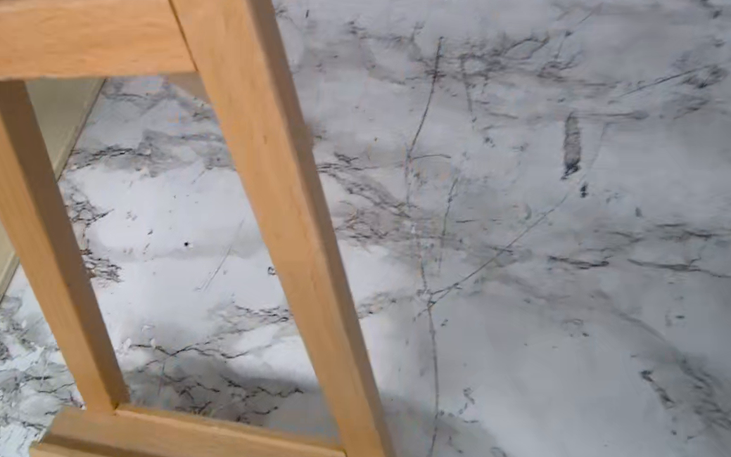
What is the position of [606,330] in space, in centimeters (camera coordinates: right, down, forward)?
(12.7, 5.2, 28.1)

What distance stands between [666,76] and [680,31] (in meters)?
0.04

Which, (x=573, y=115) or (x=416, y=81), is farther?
(x=416, y=81)

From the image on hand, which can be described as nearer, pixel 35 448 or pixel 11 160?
pixel 11 160

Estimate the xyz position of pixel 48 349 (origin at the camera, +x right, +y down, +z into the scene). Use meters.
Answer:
(-0.219, 0.078, 0.292)

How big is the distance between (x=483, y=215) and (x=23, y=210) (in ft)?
0.83

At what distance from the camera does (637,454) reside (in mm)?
254

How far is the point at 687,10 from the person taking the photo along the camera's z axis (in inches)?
14.66

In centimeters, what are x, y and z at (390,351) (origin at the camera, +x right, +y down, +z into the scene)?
(1.2, 6.7, 28.1)

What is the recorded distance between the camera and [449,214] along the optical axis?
31.8 cm

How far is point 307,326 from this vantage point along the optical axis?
6.16 inches

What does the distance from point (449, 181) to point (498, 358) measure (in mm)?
111

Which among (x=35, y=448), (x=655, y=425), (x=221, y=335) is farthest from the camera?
(x=221, y=335)

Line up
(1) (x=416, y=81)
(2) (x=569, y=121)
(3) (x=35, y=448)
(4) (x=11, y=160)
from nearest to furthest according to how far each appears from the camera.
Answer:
1. (4) (x=11, y=160)
2. (3) (x=35, y=448)
3. (2) (x=569, y=121)
4. (1) (x=416, y=81)

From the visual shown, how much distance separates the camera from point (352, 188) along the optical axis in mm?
332

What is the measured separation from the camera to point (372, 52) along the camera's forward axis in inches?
15.14

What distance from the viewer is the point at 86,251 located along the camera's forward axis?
1.064ft

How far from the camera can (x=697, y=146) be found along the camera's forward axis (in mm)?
327

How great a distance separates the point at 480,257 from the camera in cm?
30.4

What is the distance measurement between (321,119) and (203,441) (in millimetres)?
233

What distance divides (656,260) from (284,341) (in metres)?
0.22

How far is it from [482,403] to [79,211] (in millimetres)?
313

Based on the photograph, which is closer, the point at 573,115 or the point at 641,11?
the point at 573,115
